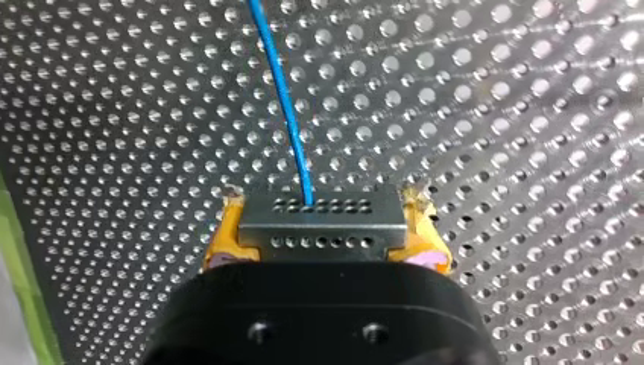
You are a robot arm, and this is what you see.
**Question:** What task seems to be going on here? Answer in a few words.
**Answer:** Handling a part with a cable

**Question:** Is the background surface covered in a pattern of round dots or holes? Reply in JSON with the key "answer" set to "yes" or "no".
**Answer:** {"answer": "yes"}

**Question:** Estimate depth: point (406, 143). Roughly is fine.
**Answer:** ~283mm

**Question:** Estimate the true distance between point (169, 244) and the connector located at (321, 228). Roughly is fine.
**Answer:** ~299mm

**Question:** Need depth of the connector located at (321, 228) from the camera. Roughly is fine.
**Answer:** ~116mm

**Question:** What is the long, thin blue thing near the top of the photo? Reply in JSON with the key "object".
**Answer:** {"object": "cable"}

